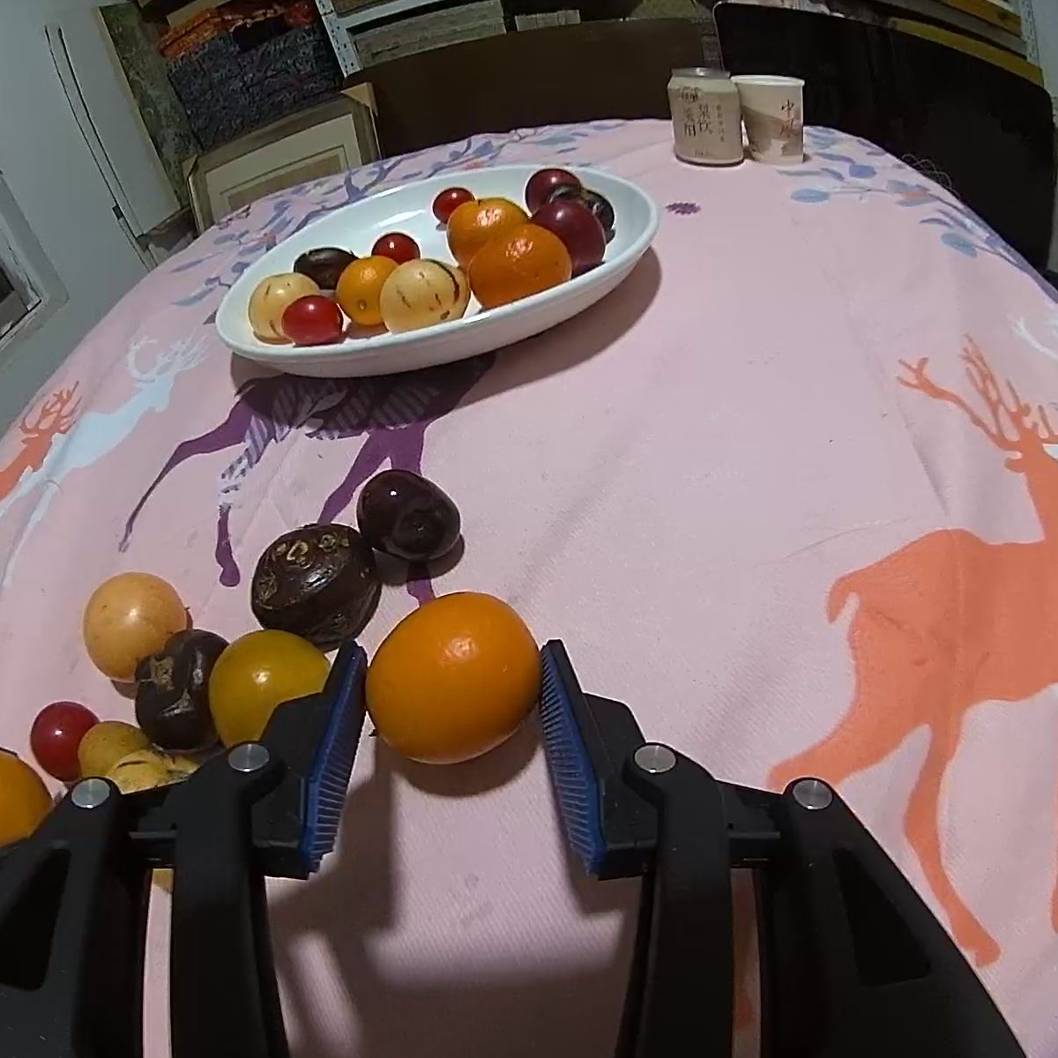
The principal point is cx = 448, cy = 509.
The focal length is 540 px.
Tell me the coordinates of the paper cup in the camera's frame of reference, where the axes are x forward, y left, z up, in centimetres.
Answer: (30.3, -27.3, 36.0)
